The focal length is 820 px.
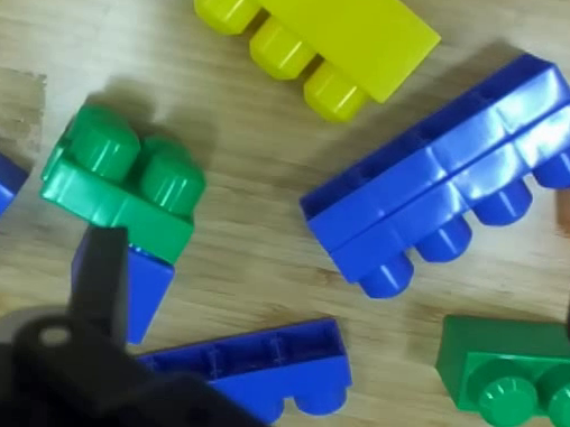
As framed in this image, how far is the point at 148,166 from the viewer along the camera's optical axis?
33.8 centimetres

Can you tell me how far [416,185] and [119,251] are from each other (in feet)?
0.823

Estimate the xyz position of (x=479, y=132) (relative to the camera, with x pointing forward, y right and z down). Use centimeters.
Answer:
(37.2, 8.5, -3.6)

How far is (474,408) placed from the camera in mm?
402

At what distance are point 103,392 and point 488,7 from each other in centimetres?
32.6

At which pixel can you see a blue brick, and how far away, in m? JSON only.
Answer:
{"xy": [148, 291], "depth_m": 0.342}

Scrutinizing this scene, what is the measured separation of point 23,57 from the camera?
0.367 m

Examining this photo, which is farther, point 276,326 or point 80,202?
point 276,326

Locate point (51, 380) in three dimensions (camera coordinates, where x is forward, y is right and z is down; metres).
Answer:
(0.104, -0.030, 0.021)

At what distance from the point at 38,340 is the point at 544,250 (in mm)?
358

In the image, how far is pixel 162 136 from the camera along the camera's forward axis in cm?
38.8

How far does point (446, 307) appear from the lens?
0.436 meters

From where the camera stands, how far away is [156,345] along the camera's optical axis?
1.409 feet

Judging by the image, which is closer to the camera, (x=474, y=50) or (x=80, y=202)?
(x=80, y=202)

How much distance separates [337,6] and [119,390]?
0.271m

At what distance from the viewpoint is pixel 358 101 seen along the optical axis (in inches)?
14.37

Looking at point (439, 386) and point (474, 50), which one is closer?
point (474, 50)

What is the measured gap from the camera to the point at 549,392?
15.64 inches

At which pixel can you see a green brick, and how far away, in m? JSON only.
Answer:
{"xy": [101, 193], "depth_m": 0.323}
